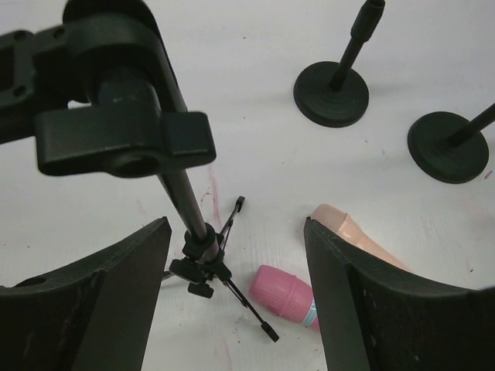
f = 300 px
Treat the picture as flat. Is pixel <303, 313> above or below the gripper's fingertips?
below
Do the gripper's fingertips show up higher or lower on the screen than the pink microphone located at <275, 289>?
higher
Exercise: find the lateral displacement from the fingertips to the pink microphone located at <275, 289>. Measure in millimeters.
32 millimeters to the right
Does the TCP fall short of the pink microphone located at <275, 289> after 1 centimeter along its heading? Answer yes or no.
yes
